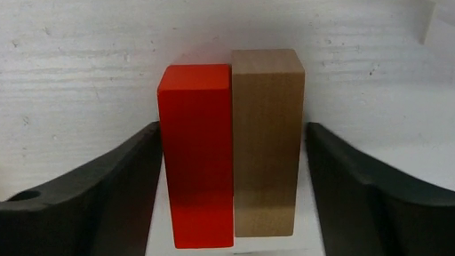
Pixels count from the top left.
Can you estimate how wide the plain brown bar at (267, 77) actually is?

Approximately 2.4cm

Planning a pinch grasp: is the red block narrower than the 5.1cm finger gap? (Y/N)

Y

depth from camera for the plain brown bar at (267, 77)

Approximately 11.6cm

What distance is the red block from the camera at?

Approximately 11.9cm

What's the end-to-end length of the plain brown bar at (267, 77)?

Approximately 7.6cm

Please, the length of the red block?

Approximately 7.6cm

